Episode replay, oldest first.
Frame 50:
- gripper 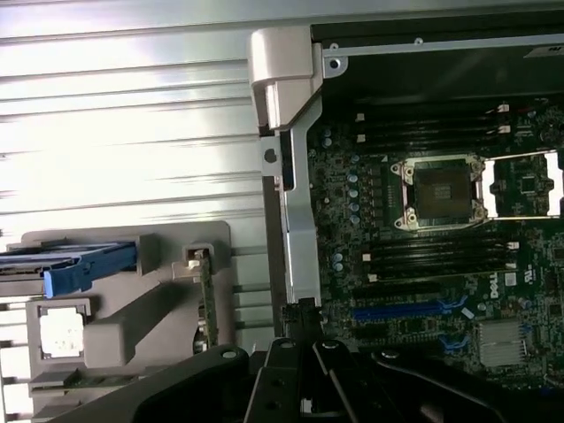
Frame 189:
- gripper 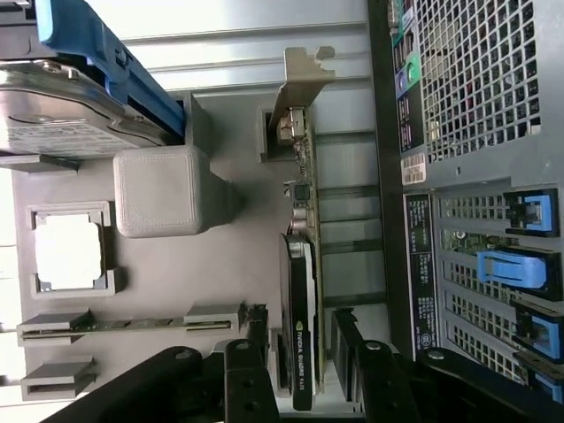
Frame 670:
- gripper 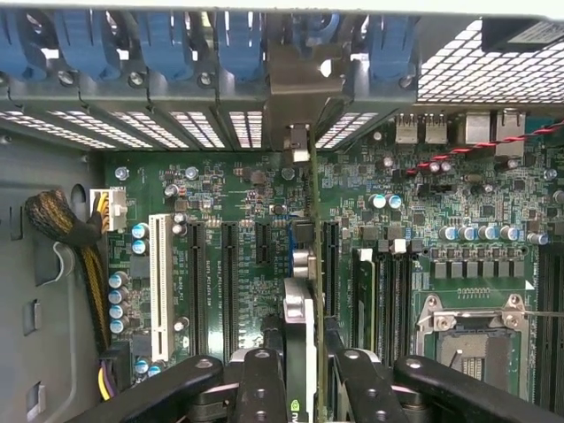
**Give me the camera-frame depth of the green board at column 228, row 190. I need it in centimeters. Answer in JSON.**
{"value_cm": 21.5}

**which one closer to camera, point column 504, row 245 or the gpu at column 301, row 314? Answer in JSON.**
{"value": "gpu at column 301, row 314"}

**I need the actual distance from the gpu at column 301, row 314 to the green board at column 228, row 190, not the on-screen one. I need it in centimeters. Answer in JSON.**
{"value_cm": 10.9}

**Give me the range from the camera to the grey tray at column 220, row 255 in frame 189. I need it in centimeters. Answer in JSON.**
{"value_cm": 25.1}

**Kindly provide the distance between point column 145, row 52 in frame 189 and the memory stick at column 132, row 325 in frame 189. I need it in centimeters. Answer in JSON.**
{"value_cm": 19.5}

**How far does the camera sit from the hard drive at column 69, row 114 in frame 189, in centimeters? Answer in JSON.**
{"value_cm": 13.6}

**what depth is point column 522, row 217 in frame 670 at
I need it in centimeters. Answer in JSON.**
{"value_cm": 22.5}

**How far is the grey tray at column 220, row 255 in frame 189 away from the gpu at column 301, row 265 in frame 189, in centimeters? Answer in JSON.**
{"value_cm": 9.3}

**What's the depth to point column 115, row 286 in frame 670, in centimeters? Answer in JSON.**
{"value_cm": 20.5}

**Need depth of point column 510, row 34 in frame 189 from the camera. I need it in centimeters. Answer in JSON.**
{"value_cm": 12.5}

